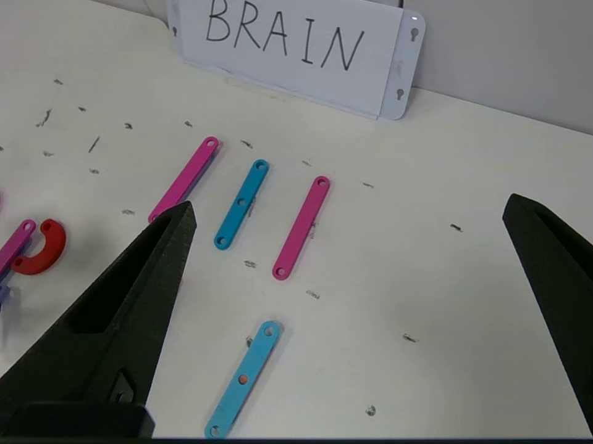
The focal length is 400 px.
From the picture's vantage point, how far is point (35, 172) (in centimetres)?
54.3

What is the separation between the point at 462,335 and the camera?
372mm

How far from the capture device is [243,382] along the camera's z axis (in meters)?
0.383

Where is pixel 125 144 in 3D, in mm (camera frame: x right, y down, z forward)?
(-223, -101, 539)

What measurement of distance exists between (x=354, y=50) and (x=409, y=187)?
0.553 ft

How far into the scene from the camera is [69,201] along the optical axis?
0.514 meters

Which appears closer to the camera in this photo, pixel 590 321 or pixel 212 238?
pixel 590 321

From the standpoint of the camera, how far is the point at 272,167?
1.596 feet

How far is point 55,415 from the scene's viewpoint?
0.221 feet

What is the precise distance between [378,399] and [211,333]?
0.580 feet

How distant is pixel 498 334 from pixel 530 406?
0.065 metres

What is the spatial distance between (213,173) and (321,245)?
165 millimetres

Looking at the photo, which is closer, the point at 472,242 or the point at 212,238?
the point at 472,242

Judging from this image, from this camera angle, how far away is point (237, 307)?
42.1cm

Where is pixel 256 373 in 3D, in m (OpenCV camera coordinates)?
(-0.038, 0.143, 0.380)

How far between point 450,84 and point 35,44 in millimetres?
632

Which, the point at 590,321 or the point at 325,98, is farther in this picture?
the point at 325,98

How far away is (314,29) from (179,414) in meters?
0.437

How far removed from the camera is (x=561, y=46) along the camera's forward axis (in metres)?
0.373

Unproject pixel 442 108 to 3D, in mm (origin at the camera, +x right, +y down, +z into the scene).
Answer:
(178, -138, 480)

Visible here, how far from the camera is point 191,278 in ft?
1.455

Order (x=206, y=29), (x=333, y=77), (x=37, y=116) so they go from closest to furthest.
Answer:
(x=333, y=77), (x=206, y=29), (x=37, y=116)

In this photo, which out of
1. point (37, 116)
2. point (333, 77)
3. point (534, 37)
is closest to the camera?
point (534, 37)
